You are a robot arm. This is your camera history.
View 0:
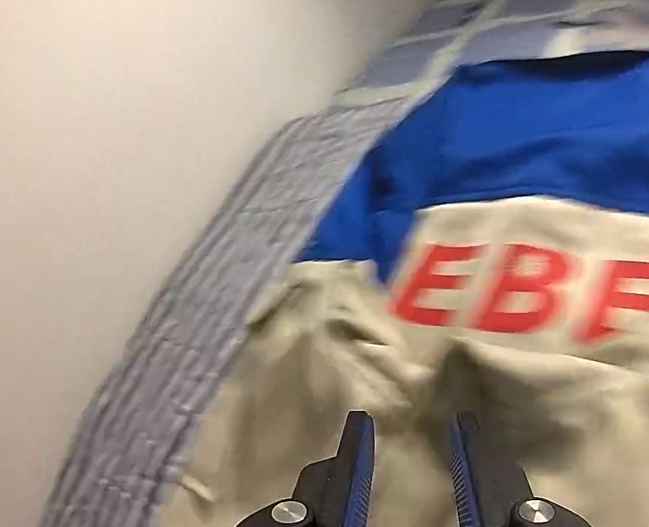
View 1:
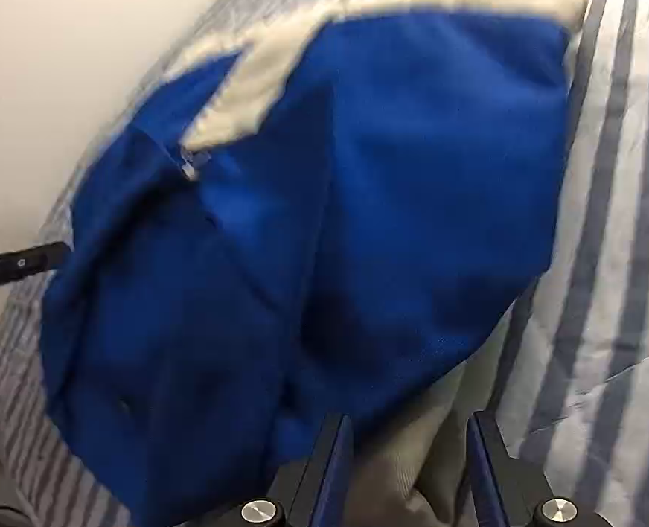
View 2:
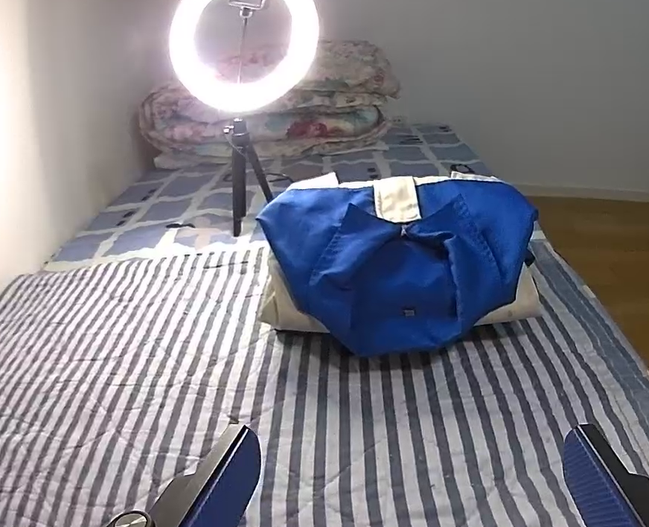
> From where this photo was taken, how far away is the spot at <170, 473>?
Depth: 365mm.
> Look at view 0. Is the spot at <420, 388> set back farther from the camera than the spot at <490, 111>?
No.
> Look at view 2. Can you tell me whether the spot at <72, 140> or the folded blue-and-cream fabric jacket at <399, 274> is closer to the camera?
The folded blue-and-cream fabric jacket at <399, 274>, I think.
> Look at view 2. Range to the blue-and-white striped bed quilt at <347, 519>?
About 314mm from the camera.
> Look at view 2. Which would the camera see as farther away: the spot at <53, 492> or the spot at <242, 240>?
It's the spot at <242, 240>.
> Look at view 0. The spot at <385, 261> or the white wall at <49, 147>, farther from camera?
I'd go with the white wall at <49, 147>.
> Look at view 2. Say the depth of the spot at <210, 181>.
It's roughly 1143mm from the lens.
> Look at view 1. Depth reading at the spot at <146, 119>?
Roughly 314mm.
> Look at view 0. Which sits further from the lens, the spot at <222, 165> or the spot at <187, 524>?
The spot at <222, 165> sits farther back.
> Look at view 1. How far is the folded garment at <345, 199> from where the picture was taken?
Close to 163mm.
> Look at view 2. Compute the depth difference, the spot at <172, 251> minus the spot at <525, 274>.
It's 327mm farther away.
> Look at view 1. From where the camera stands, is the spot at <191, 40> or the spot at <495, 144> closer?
The spot at <495, 144>, by the look of it.
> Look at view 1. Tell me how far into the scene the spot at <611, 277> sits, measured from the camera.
That's 152mm.
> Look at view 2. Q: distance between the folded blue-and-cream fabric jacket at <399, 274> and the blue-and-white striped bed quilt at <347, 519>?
I'd say 255mm.
